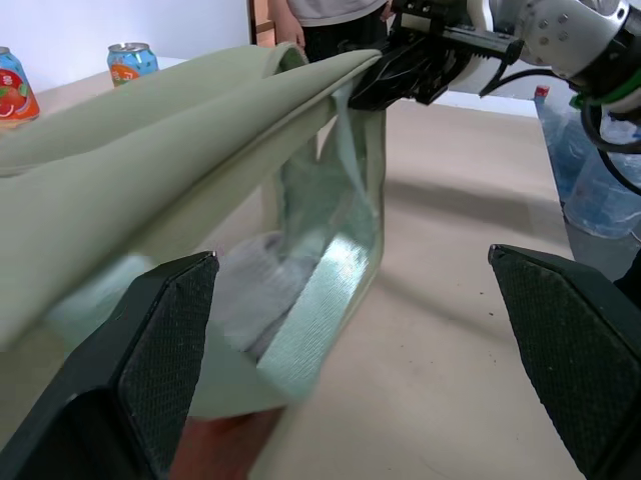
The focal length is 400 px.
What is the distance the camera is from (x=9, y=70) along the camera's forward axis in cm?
49.6

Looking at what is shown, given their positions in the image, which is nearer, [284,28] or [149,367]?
[149,367]

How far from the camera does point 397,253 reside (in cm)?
32.2

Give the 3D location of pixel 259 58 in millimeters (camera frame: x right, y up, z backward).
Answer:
(-33, 98, -209)

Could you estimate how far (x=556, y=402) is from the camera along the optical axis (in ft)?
0.25

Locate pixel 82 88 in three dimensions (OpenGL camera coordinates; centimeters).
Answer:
(-40.4, 25.9, -65.7)

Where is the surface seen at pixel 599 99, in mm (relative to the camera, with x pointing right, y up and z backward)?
(207, 106, -291)

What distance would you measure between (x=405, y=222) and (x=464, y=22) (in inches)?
6.60

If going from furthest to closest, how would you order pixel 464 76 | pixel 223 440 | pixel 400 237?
pixel 400 237, pixel 464 76, pixel 223 440

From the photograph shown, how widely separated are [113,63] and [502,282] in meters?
0.59

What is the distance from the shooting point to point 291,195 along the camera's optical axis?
0.28 metres

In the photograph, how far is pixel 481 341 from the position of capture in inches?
9.89

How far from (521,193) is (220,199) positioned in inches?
14.44

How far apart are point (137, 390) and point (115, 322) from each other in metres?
0.01

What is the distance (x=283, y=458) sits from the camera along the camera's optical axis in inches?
7.49

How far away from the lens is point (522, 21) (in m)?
0.27

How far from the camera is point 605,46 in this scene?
0.859 feet

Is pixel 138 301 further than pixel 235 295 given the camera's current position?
No

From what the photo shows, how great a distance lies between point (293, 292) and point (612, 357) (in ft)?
0.72

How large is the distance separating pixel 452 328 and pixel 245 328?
0.13 metres

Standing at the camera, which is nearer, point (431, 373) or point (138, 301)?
point (138, 301)

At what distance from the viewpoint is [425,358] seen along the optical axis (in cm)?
24.0

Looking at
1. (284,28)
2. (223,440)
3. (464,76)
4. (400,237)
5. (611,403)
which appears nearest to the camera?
(611,403)
